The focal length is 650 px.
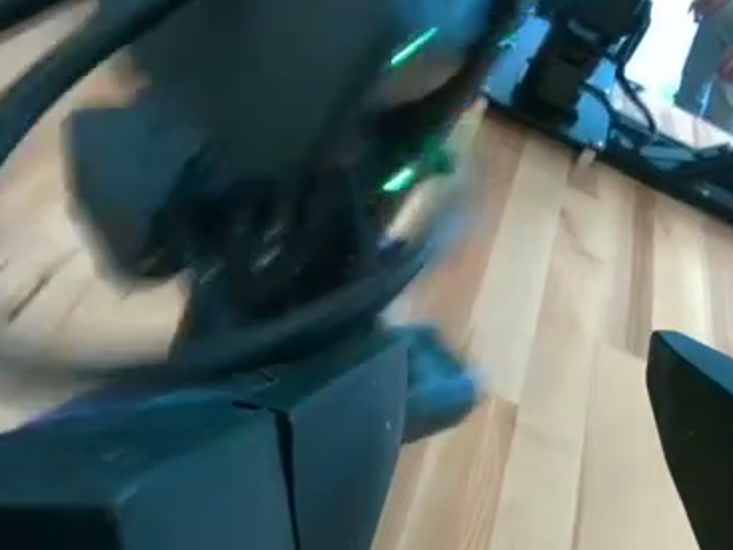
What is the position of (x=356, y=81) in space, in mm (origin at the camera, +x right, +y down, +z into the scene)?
(-2, -37, 125)

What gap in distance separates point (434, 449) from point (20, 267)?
229 millimetres

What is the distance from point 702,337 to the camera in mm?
460

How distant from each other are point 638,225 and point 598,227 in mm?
47

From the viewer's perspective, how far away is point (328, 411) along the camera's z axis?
7.5 centimetres

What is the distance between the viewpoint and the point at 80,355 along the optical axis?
33.0 cm

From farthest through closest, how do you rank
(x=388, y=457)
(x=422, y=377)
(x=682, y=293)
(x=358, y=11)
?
1. (x=682, y=293)
2. (x=422, y=377)
3. (x=358, y=11)
4. (x=388, y=457)

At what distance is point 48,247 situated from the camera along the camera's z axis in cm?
36.3

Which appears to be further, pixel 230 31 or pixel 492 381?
pixel 492 381

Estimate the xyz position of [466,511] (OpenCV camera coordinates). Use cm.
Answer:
(5.1, 11.9, 32.7)

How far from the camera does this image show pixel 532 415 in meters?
0.374

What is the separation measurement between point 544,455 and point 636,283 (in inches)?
7.33

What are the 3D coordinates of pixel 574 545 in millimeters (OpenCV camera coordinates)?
(108, 141, 329)

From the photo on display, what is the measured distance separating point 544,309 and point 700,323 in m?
0.140

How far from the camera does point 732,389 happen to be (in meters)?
0.075

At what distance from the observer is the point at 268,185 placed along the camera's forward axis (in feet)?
0.460

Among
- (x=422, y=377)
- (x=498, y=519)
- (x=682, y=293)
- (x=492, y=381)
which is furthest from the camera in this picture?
(x=682, y=293)

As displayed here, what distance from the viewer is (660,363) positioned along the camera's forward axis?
0.094m

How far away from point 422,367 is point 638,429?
0.768 feet

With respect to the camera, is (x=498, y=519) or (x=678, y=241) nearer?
(x=498, y=519)

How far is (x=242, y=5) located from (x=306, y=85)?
0.021 metres

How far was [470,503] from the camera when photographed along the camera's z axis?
0.330m

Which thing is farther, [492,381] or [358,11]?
[492,381]
